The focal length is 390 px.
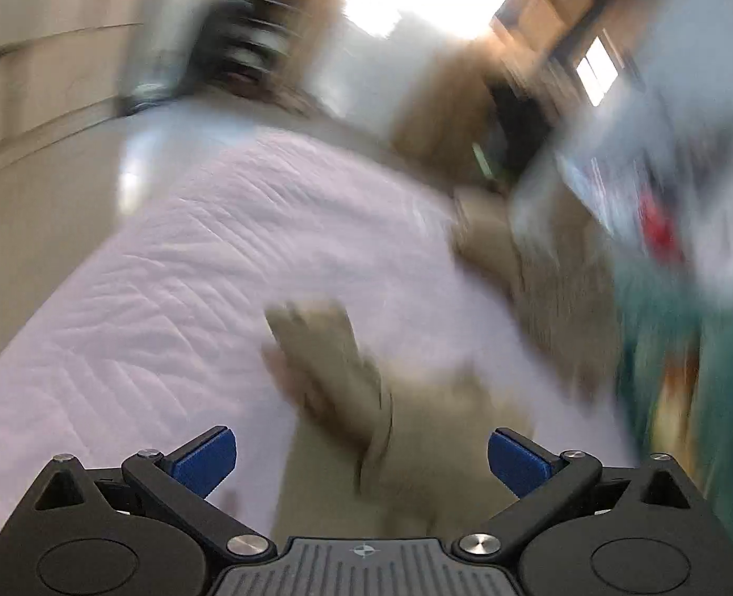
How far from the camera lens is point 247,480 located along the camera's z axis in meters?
0.232

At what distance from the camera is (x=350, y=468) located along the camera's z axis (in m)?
0.252

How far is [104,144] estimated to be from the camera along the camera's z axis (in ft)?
4.899

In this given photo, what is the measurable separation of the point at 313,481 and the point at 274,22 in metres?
3.075

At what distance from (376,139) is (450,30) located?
3.307ft

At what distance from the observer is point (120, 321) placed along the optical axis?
325 millimetres

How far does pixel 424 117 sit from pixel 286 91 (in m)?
1.039

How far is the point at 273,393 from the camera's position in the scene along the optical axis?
28.8 cm

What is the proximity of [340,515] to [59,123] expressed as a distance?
1760 millimetres

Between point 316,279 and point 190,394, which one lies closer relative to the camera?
point 190,394

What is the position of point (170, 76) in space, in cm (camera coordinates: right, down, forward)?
(-110.3, -129.5, 180.2)

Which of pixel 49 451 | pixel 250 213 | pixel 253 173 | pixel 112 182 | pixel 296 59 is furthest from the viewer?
pixel 296 59

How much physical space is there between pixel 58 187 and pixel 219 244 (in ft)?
4.861

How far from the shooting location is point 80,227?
124.8cm

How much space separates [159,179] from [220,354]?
1.678 m

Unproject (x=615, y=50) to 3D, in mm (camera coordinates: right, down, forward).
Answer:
(1086, -1137, 1235)

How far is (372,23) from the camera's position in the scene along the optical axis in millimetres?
2375

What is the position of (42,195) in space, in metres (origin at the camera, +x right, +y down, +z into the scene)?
(-1.316, -0.460, 1.173)

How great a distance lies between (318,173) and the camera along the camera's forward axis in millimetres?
615

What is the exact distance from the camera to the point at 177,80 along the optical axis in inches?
74.31

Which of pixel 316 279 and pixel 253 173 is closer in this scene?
pixel 316 279

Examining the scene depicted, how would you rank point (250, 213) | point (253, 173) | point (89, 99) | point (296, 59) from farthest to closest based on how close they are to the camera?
point (296, 59), point (89, 99), point (253, 173), point (250, 213)
